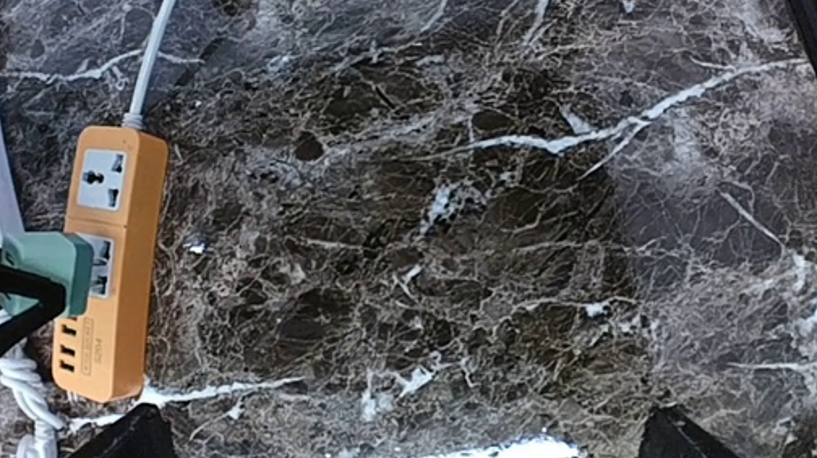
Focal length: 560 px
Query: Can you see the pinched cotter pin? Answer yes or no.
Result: no
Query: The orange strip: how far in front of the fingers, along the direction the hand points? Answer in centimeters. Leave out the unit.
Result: 16.9
